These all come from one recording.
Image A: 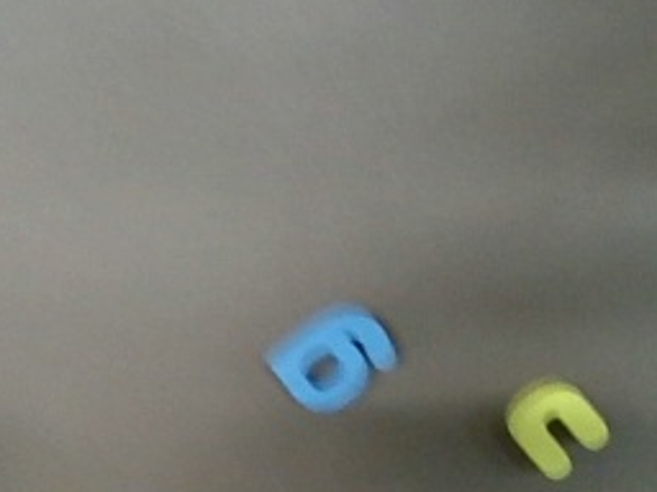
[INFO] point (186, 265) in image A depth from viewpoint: 288 millimeters
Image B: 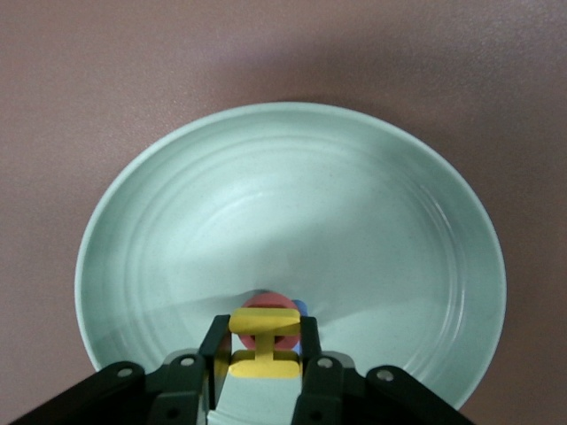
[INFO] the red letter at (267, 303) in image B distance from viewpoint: 158 millimeters
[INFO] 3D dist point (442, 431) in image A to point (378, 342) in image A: 38 millimeters
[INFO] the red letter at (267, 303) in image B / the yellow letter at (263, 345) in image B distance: 21 millimeters
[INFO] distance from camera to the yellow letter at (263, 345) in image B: 142 millimeters
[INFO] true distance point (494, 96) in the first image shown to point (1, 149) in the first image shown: 143 millimeters
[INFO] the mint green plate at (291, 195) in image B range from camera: 167 millimeters
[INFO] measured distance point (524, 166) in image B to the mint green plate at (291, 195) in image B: 112 millimeters
